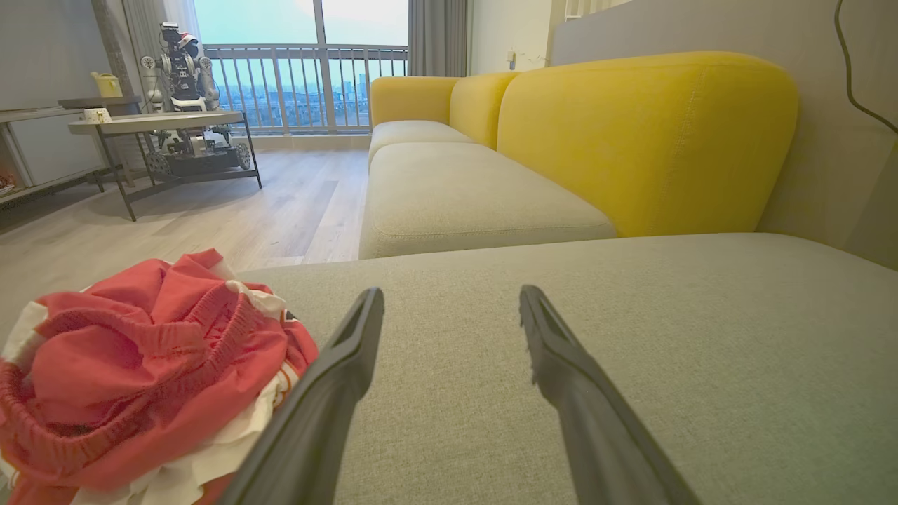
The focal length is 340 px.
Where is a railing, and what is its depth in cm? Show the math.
Location: (276, 85)
Endpoints: (305, 44), (305, 132)
Span in pixels = 132 − 44 = 88 px
True span ≈ 86.6 cm
Depth = focal length × true span ÷ span in pixels = 340 × 86.6 ÷ 88 = 334.6 cm
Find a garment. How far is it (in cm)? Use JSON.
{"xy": [144, 356], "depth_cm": 18.2}
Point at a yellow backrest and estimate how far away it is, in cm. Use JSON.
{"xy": [656, 132], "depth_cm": 69.8}
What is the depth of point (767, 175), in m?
0.710
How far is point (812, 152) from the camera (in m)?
0.667
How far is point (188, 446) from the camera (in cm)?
18.4
